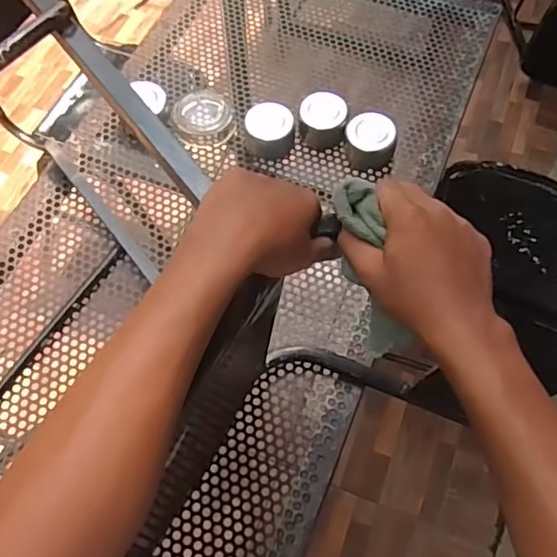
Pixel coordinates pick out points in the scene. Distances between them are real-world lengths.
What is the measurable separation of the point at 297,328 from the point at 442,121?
44.6 cm

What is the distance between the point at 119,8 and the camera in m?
2.209

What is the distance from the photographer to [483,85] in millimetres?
1949

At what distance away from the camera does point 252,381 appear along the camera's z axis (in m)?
0.740

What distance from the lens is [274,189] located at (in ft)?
1.315

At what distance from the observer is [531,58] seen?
1846 millimetres

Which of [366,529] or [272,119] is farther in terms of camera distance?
[366,529]

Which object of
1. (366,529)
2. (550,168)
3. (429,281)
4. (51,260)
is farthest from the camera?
(550,168)

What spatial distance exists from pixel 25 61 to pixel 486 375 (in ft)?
7.177

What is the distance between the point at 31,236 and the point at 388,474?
3.327 feet

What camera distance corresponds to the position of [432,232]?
0.377 meters

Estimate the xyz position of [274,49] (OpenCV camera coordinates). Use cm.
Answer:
(-1.3, -78.1, 191.6)

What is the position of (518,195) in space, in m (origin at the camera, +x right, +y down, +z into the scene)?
(0.505, -0.174, 1.183)

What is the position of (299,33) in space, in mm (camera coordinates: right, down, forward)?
(73, -850, 1948)

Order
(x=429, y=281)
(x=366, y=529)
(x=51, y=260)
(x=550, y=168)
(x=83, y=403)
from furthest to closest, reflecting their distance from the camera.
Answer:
(x=550, y=168) > (x=366, y=529) > (x=51, y=260) > (x=429, y=281) > (x=83, y=403)

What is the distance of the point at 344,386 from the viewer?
0.746 metres

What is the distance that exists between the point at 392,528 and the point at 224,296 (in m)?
1.223

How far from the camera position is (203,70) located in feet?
3.870

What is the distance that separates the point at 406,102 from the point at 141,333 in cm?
170.8

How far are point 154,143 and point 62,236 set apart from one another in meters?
0.482

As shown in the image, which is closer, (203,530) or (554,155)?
(203,530)

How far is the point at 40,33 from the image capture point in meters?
0.486

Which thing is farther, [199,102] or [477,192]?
[477,192]
